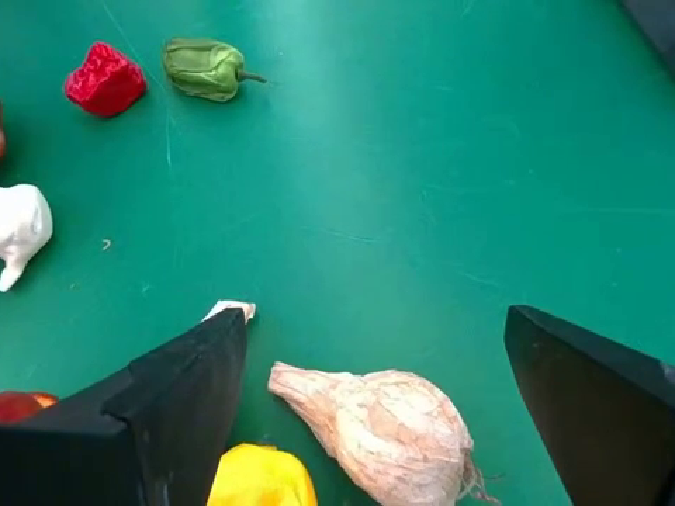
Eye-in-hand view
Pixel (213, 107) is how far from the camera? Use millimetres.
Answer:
227
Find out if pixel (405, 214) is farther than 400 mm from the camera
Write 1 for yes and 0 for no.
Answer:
0
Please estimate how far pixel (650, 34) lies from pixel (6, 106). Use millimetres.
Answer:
332
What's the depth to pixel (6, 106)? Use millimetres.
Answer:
228
